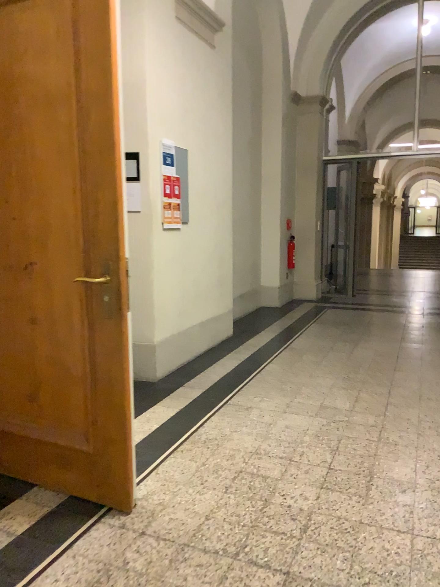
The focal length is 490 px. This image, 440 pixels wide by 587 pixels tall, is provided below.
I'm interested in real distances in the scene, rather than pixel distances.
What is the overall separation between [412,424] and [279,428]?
0.82 meters

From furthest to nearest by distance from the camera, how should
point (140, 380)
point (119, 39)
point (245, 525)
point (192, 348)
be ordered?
point (192, 348) > point (140, 380) > point (119, 39) > point (245, 525)

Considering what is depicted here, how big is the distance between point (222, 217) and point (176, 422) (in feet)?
8.11

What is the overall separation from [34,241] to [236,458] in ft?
4.87

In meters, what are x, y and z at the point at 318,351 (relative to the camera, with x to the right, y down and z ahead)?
(0.94, 0.60, 4.60)

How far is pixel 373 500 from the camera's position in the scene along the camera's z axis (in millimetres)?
2158

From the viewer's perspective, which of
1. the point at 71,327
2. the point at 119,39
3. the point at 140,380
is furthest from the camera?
the point at 140,380

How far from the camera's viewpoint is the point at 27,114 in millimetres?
2090

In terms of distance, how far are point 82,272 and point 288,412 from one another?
1752mm

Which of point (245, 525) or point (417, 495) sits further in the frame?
point (417, 495)

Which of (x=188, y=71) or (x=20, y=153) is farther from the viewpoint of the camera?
(x=188, y=71)

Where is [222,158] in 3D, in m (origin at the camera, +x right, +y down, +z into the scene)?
(0.03, -1.28, 4.83)

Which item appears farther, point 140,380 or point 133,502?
point 140,380

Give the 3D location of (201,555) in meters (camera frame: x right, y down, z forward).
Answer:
(-0.06, 1.00, 1.81)

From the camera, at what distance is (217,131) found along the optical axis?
469cm

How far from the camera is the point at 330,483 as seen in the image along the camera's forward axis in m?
2.29

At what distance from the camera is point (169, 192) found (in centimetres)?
386

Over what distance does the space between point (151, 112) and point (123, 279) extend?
6.49 ft

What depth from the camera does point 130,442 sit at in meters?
2.21

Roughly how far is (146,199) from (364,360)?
2.35 meters

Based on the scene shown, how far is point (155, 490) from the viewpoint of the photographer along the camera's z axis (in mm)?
2236

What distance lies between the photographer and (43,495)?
2225mm

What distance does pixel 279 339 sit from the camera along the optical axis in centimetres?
498
